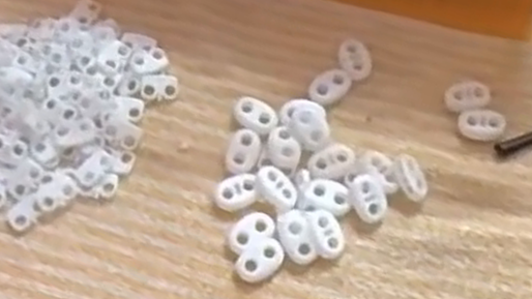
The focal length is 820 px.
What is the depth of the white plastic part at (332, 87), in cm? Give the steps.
Endpoints: (308, 87), (351, 87)
Real size ~ 2.1 cm
Size in pixels = 351 - 308 = 43 px
Depth = focal length * real size / size in pixels = 820 * 2.1 / 43 = 40.0 cm
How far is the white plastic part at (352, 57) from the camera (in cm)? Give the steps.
Endpoints: (354, 38), (354, 81)
Real size ~ 2.1 cm
Size in pixels = 81 - 38 = 43 px
Depth = focal length * real size / size in pixels = 820 * 2.1 / 43 = 40.0 cm
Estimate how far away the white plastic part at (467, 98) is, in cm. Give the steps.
Endpoints: (443, 100), (490, 90)
Real size ~ 2.3 cm
Size in pixels = sqrt((490 - 443)**2 + (100 - 90)**2) = 48 px
Depth = focal length * real size / size in pixels = 820 * 2.3 / 48 = 39.3 cm
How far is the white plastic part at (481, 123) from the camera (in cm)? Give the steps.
Endpoints: (457, 124), (507, 124)
Real size ~ 2.4 cm
Size in pixels = 507 - 457 = 50 px
Depth = focal length * real size / size in pixels = 820 * 2.4 / 50 = 39.4 cm
